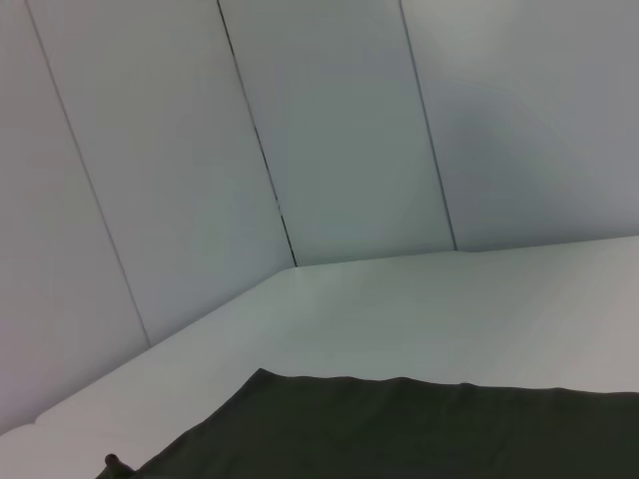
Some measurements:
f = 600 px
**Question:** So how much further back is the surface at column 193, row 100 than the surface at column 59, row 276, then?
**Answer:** 21.5 centimetres

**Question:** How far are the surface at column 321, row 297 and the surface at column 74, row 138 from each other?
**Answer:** 46.7 centimetres

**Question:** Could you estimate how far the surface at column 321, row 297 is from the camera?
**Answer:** 101.6 centimetres

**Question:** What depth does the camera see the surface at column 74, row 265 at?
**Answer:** 93.4 centimetres

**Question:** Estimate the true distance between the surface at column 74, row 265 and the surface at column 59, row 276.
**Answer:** 2.9 centimetres

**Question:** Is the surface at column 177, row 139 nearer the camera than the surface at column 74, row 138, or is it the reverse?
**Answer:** The surface at column 74, row 138

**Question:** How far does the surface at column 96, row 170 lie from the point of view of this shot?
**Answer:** 97.2 centimetres

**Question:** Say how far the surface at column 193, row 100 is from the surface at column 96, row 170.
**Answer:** 24.7 centimetres

